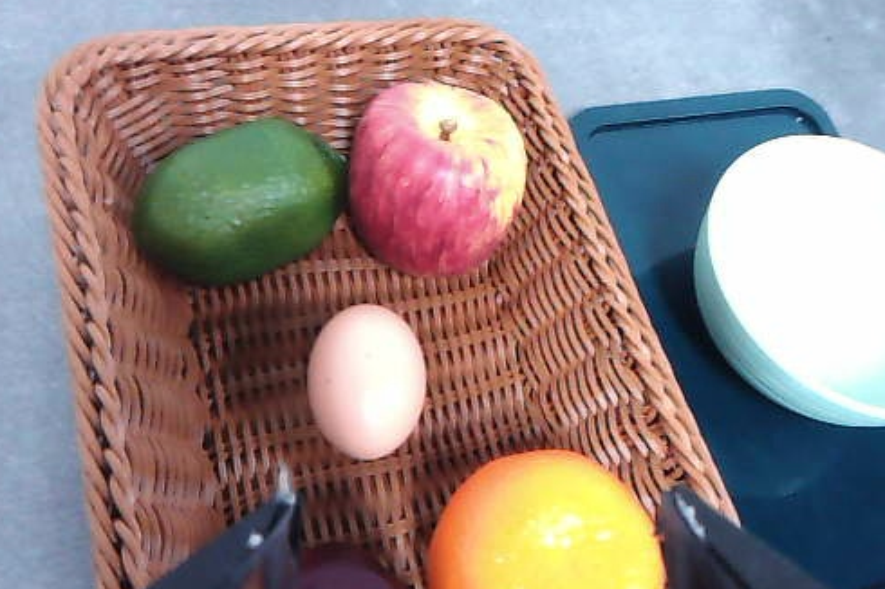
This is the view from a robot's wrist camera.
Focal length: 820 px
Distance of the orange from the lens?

0.254 m.

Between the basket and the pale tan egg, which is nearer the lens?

The pale tan egg.

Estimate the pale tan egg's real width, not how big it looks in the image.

0.042 m.

